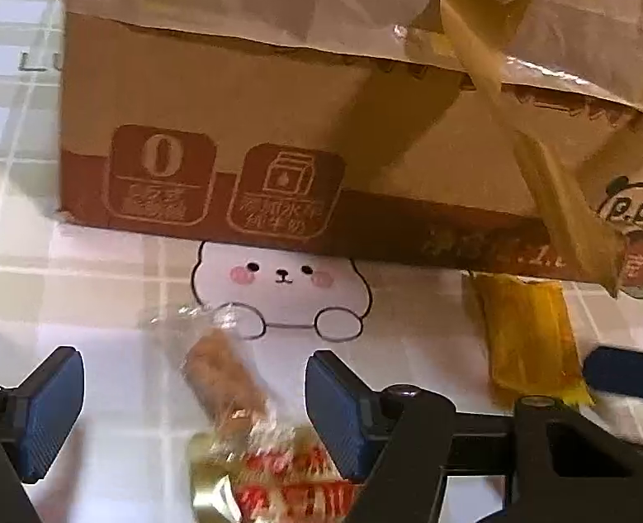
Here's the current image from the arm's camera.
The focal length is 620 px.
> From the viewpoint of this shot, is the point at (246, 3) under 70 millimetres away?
No
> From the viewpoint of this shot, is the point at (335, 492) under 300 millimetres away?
Yes
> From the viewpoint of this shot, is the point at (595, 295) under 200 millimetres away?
No
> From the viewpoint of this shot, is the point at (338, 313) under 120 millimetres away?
No
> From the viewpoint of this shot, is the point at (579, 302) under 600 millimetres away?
Yes
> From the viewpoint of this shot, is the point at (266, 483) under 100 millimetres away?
No
